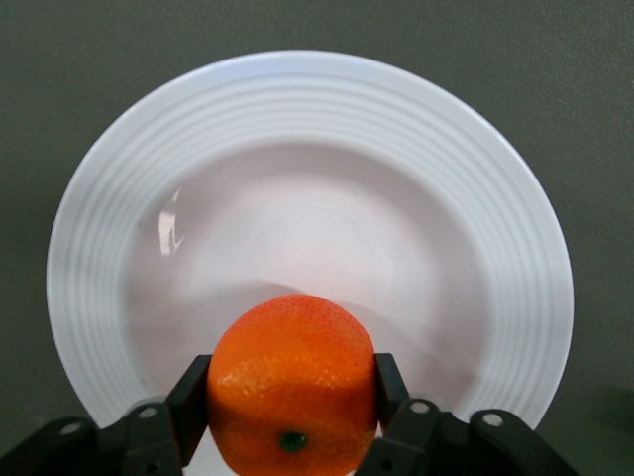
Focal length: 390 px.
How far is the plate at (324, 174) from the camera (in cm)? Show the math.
True size ~ 20.2 cm
Opposite edges: (52, 238), (563, 239)
Size in the image = sqrt((563 - 52)**2 + (239 - 238)**2) = 511 px
Distance = focal length * true size / size in the image = 390 * 20.2 / 511 = 15.4 cm
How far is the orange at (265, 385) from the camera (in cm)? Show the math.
True size ~ 5.9 cm
Opposite edges: (207, 385), (373, 385)
Size in the image = 373 - 207 = 166 px
Distance = focal length * true size / size in the image = 390 * 5.9 / 166 = 13.9 cm
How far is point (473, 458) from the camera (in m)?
0.101
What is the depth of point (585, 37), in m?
0.153
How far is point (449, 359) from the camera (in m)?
0.174
